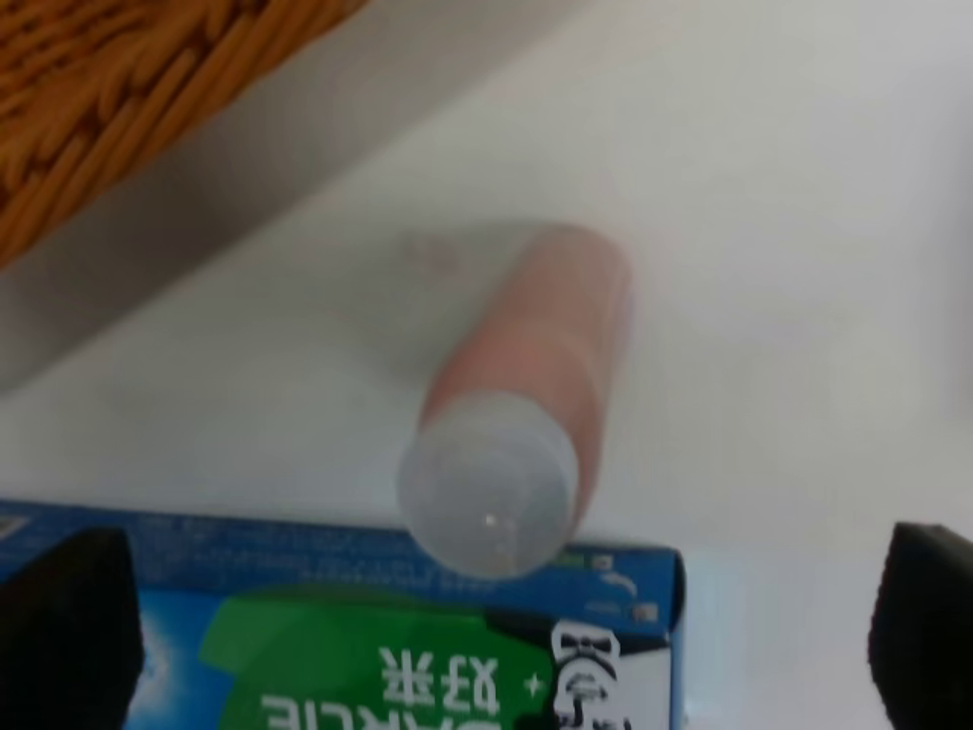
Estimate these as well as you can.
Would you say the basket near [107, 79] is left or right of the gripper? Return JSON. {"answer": "left"}
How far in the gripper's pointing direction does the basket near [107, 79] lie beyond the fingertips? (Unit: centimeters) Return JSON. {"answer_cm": 6.4}
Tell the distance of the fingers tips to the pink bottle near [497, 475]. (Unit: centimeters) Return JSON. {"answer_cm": 2.1}
